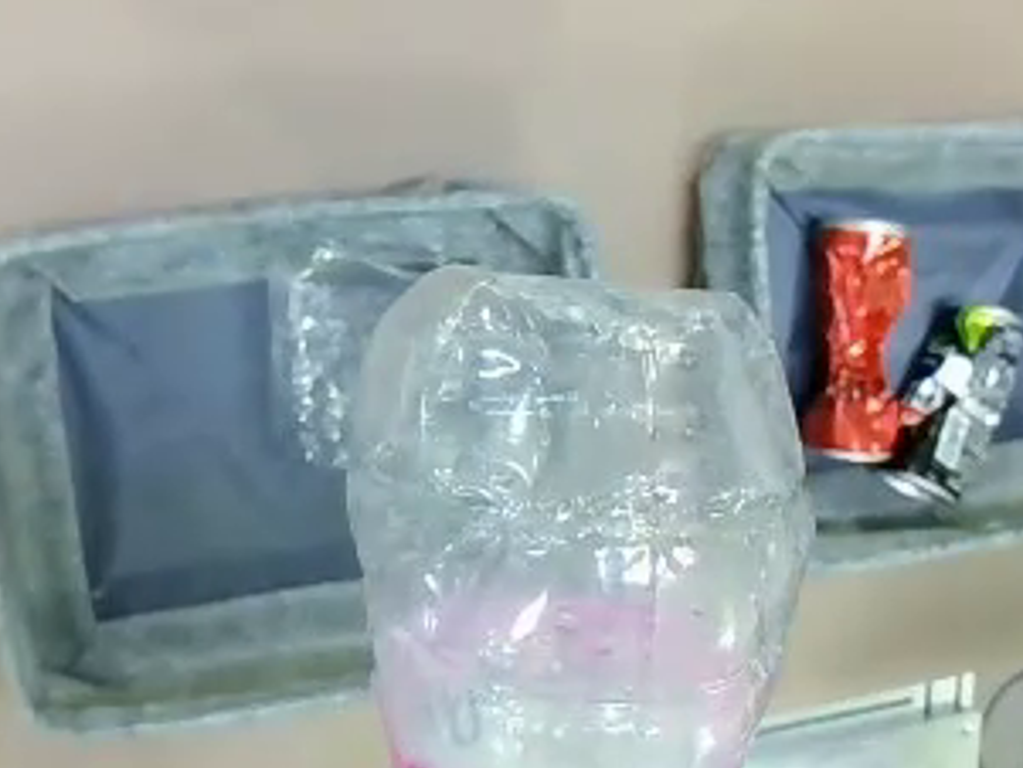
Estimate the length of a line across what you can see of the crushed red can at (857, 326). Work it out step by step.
True span ≈ 12.6 cm
Edges: (851, 460), (863, 223)
Span in pixels = √((863 − 851)² + (460 − 223)²) = 237 px
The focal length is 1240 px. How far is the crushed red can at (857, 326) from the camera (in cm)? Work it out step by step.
Depth = focal length × true span ÷ span in pixels = 1240 × 12.6 ÷ 237 = 65.9 cm
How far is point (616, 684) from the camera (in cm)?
10.4
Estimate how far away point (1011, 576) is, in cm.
74.8
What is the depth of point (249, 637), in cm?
61.3
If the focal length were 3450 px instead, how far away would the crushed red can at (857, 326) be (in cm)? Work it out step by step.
Depth = focal length × true span ÷ span in pixels = 3450 × 12.6 ÷ 237 = 183.4 cm
